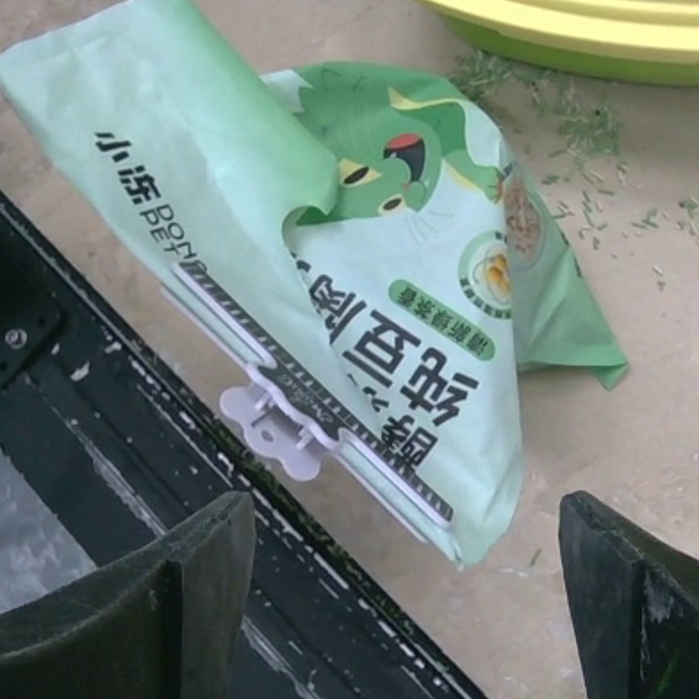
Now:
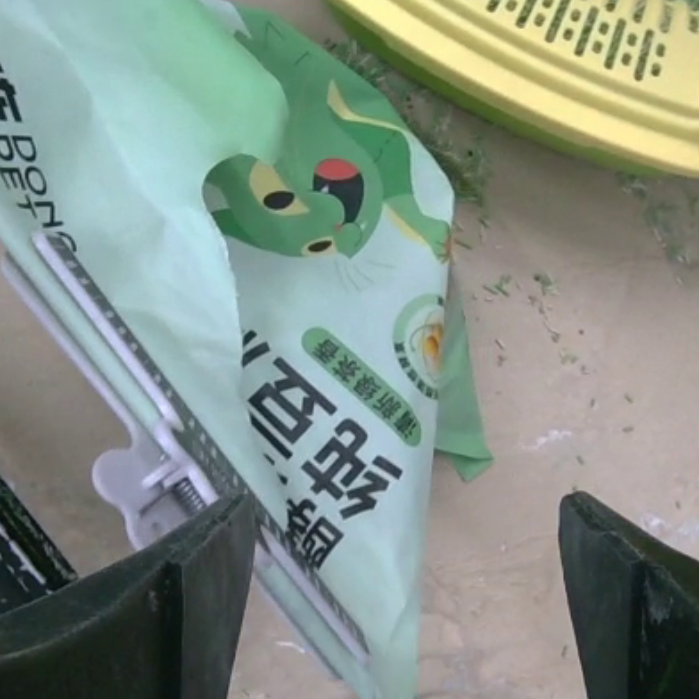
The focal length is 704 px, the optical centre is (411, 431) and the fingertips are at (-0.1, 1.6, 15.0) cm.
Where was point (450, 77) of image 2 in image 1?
[557, 42]
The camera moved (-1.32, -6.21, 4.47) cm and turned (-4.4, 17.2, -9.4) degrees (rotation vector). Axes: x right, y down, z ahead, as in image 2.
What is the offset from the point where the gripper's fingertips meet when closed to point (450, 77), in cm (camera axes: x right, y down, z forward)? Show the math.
In image 1: (557, 42)
Lens distortion: small
Corrected for the turn = (557, 42) rotated by (4.4, -17.2, 9.4) degrees = (413, -6)
Shift in y = -6 - 77 = -83 px
Pixels from centre = -6 - 431 = -437 px
Depth = (focal length * move down - pixels from centre * move ahead) / shift = (704 * (-6.21) - (-437) * 4.47) / (-83) = (-4371.84 - (-1953.39)) / (-83) = -2418.45 / (-83) = 29.1 cm
Right of the camera: about 1.6 cm
Down from the camera: about -14.8 cm
Offset = (right, down, depth) - fingertips = (1.6, -14.8, 29.1) - (-0.1, 1.6, 15.0) = (1.7, -16.4, 14.1) cm
Between the fingers? no
